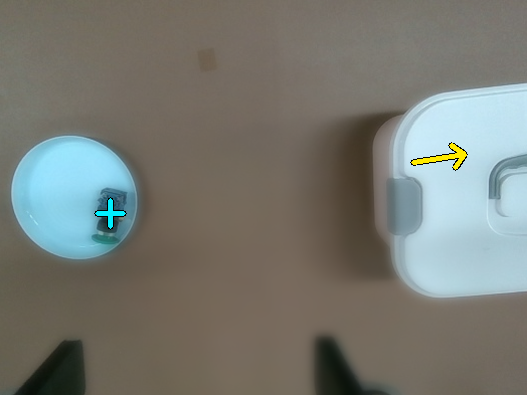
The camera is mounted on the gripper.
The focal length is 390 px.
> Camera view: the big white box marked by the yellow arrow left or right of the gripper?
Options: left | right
right
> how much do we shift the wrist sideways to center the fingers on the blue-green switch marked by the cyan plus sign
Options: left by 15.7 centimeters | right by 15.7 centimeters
left by 15.7 centimeters
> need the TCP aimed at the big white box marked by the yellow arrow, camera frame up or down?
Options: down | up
up
